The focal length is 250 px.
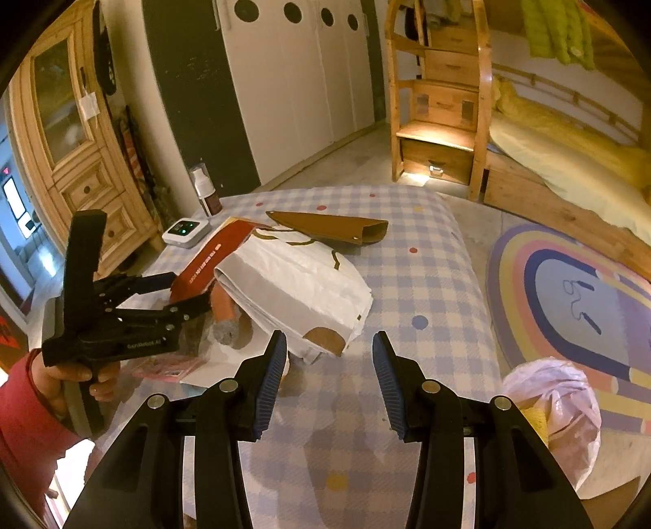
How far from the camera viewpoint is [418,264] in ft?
0.847

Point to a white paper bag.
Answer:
[301,285]

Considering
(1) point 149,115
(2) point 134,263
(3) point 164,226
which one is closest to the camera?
(1) point 149,115

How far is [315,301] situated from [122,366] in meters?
0.244

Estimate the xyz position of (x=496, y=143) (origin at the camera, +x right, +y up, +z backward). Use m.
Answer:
(0.738, 0.591, -0.804)

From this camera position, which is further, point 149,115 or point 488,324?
point 149,115

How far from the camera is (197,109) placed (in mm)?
802

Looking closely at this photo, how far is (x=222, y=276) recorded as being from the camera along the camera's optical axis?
183 millimetres

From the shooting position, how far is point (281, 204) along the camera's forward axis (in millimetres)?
388

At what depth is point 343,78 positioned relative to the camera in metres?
1.480

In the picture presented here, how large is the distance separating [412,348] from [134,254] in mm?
1515

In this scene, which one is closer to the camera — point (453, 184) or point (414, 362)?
point (414, 362)

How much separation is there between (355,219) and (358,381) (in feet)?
0.568

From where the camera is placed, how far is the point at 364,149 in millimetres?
1713

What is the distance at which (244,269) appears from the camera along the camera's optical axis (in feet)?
0.639

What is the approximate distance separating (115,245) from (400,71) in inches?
107.31

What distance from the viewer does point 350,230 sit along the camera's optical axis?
0.868ft

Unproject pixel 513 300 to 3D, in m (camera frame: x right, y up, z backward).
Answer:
(0.612, -0.077, -0.666)
